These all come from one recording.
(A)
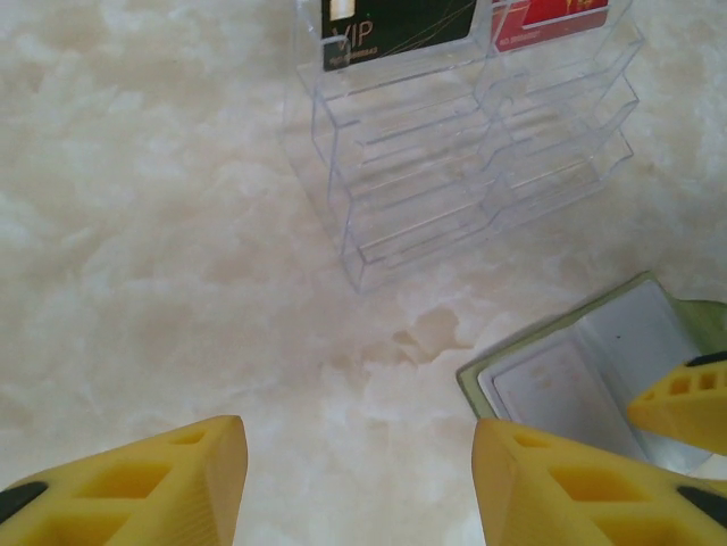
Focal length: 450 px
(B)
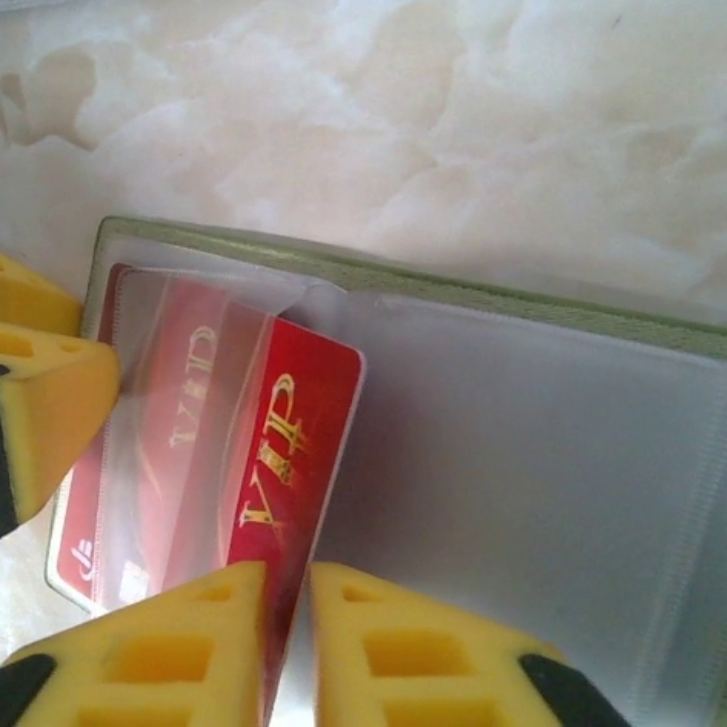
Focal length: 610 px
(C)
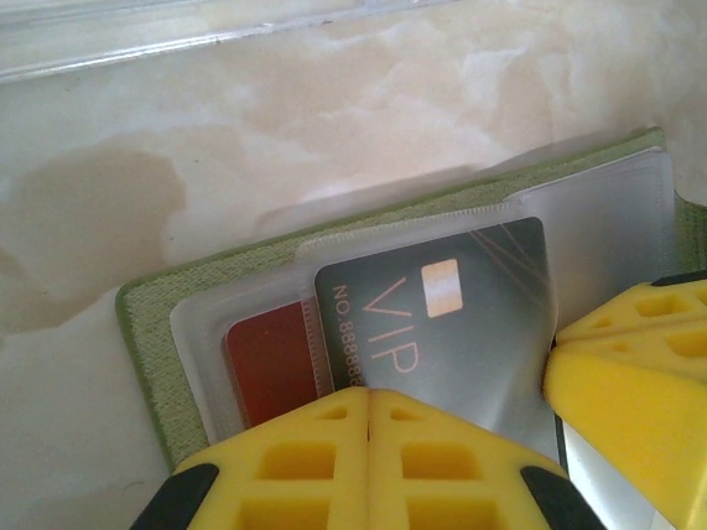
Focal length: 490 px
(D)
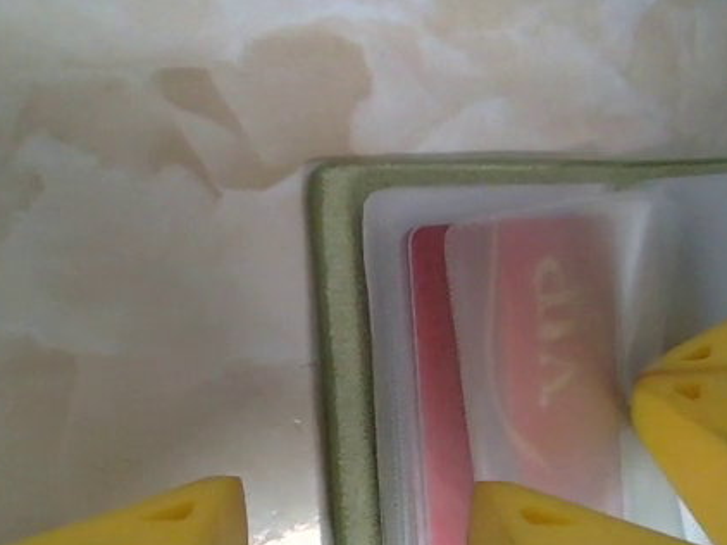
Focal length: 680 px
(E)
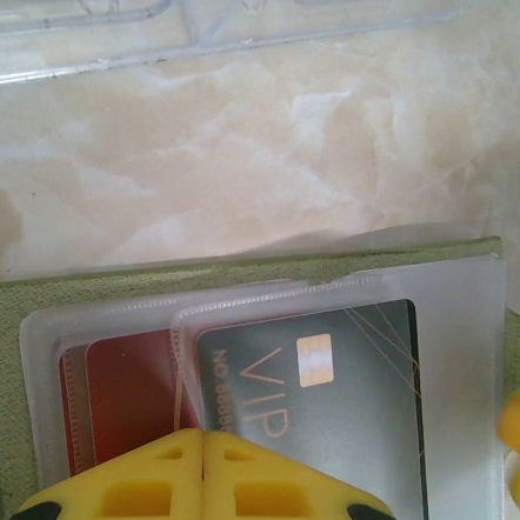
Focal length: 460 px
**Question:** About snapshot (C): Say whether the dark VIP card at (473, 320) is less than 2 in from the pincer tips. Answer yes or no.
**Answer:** Yes

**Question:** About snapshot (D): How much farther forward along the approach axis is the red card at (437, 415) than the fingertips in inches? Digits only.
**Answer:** 1.5

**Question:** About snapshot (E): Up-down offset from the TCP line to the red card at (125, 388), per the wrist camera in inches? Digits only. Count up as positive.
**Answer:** 0.6

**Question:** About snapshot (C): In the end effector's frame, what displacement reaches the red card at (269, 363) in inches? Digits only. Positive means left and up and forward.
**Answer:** [0.7, 0.5, 0.0]

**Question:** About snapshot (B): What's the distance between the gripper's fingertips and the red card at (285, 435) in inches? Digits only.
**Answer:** 1.0

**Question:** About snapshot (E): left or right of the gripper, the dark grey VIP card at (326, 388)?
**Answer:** right

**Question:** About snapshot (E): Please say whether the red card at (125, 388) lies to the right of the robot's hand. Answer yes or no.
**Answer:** No

